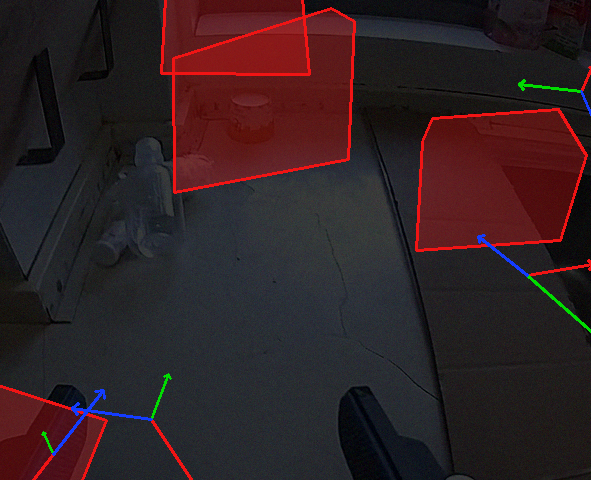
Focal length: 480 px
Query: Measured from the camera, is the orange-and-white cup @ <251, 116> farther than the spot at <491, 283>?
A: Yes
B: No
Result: A
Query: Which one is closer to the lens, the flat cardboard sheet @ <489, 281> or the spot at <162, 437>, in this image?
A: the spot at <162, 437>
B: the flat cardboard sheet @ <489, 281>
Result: A
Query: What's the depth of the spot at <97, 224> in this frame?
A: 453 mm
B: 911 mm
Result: A
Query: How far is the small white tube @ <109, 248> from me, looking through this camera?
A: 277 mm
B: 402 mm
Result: B
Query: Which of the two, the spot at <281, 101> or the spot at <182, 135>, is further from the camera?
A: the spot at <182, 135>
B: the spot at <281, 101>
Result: B
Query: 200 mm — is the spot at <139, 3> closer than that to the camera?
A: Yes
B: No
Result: B
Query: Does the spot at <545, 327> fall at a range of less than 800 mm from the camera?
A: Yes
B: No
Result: A
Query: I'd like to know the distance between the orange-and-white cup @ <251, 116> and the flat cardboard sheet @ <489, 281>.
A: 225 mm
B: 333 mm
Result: B
